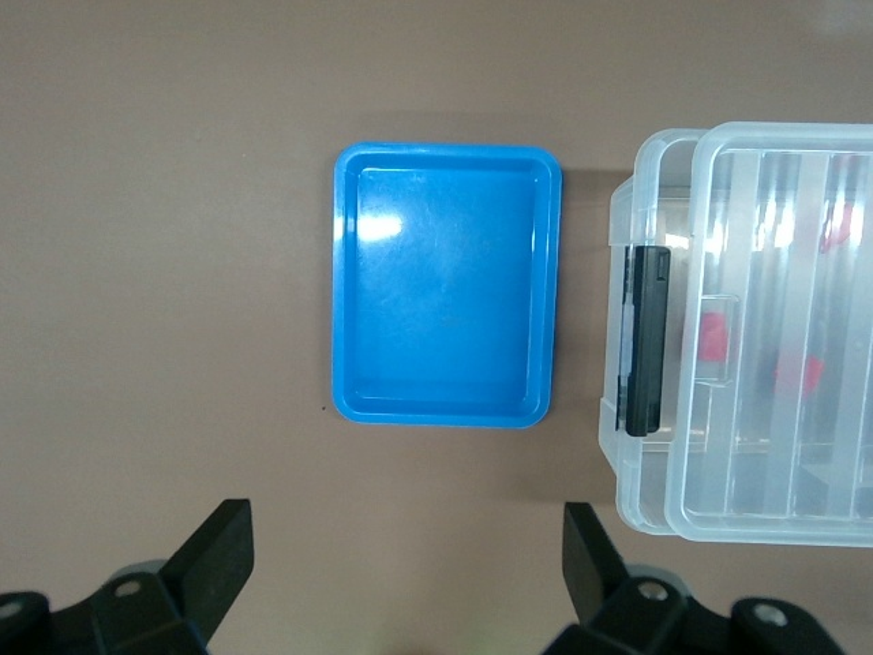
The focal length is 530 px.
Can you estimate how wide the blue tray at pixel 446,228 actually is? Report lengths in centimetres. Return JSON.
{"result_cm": 26.5}
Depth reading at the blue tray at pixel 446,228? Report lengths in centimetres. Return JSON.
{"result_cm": 64.3}
